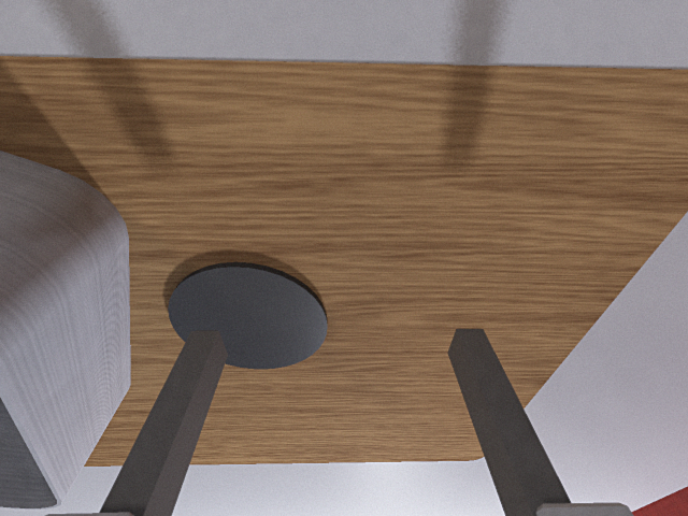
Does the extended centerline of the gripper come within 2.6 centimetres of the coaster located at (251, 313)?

nope

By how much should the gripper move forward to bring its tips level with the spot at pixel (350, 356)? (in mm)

38 millimetres forward.

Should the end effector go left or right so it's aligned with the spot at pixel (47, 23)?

Left, as far as I can tell.

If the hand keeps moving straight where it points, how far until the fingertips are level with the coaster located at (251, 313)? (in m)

Around 0.032 metres to go.

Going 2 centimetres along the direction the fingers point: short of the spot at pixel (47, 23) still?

yep

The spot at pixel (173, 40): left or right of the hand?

I'd say left.

